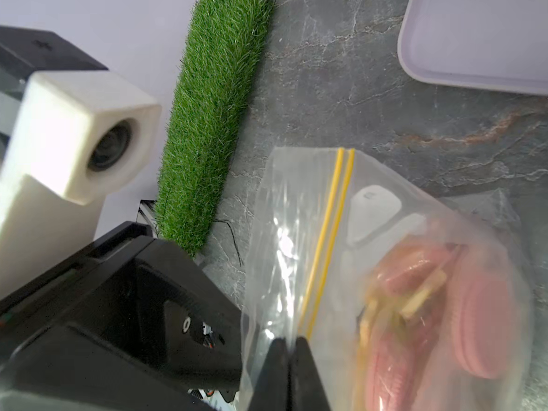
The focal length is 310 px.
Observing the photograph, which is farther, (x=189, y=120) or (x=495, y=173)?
(x=189, y=120)

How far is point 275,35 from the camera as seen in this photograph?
37.0 cm

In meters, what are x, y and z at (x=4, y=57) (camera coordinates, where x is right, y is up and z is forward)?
(-0.074, 0.038, 0.085)

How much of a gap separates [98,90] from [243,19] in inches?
13.15

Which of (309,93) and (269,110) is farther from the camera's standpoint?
(269,110)

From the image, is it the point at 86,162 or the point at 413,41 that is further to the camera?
the point at 413,41

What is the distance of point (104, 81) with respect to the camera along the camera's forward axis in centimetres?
9.3

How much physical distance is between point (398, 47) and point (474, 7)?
55 mm

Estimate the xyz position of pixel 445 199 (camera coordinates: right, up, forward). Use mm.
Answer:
(126, 5, 224)

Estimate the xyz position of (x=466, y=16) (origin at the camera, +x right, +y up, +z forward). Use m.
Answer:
(0.139, 0.127, 0.210)

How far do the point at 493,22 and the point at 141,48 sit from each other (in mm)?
533

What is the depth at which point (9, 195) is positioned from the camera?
0.088 meters

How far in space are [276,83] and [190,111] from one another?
0.139 metres

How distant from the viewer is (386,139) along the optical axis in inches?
10.23

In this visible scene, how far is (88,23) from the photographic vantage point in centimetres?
48.7

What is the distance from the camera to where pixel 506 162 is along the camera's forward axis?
0.646ft

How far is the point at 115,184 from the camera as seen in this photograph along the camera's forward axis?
0.290ft

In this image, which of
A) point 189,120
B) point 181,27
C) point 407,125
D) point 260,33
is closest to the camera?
point 407,125

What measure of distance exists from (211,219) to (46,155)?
37.3cm

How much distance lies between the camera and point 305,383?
7.6 centimetres

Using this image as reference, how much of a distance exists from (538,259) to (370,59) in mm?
191

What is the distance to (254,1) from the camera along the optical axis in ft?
1.183

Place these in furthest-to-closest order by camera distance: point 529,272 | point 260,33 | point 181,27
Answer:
point 181,27
point 260,33
point 529,272
